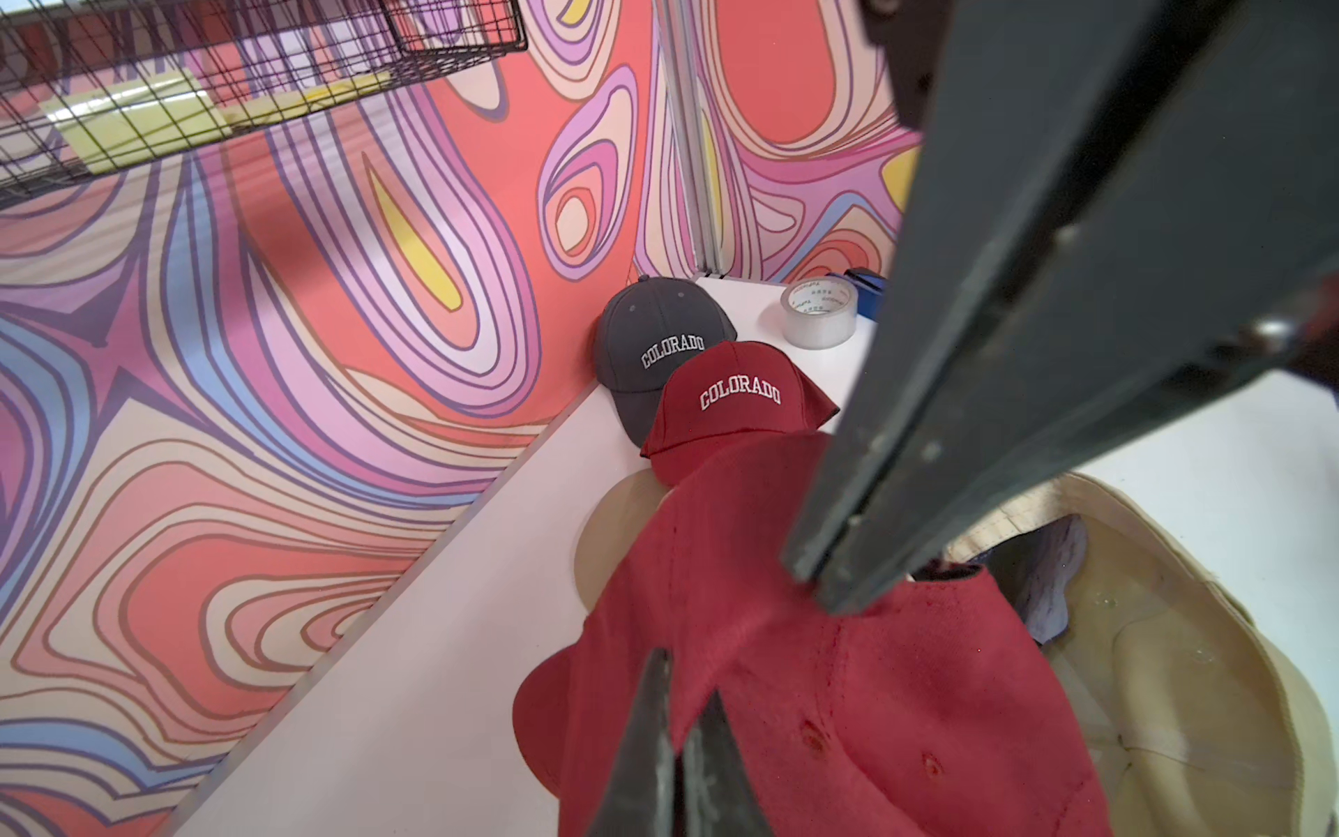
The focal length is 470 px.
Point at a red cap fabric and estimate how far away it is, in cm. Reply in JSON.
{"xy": [736, 396], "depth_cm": 44.5}
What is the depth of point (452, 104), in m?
0.465
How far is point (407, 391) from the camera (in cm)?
48.6
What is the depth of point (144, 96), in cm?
19.3
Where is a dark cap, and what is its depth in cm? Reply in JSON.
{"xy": [662, 321], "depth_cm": 56.6}
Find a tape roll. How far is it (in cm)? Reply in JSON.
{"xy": [816, 300], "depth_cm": 63.4}
